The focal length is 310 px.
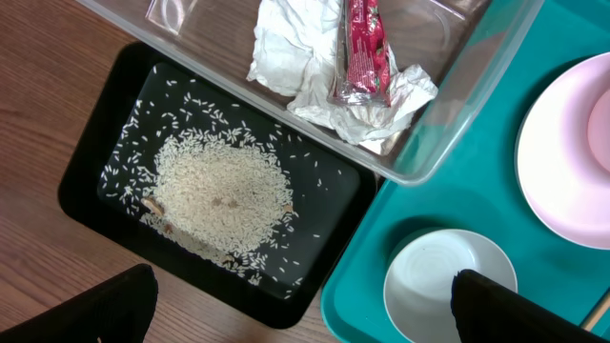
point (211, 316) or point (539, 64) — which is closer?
point (539, 64)

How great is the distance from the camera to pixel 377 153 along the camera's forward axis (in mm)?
306

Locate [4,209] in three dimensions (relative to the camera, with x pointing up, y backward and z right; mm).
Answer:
(-41, -347, -342)

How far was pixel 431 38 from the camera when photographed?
0.300 meters

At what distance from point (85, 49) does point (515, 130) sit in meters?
0.449

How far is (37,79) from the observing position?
327 mm

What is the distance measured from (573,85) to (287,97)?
27.5 cm

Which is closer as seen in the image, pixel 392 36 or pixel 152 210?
pixel 392 36

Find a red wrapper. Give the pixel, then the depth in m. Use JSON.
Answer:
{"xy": [361, 43], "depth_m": 0.260}

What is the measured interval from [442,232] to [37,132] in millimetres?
447

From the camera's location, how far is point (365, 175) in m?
0.316

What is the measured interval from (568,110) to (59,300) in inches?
23.03

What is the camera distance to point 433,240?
1.053ft

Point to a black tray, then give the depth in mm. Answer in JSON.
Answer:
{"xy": [143, 95], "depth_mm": 319}

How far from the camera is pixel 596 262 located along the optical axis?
12.53 inches

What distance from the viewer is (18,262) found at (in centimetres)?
35.4

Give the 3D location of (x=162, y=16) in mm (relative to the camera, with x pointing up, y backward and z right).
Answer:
(155, -304, -143)

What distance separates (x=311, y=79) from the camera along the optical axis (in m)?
0.290
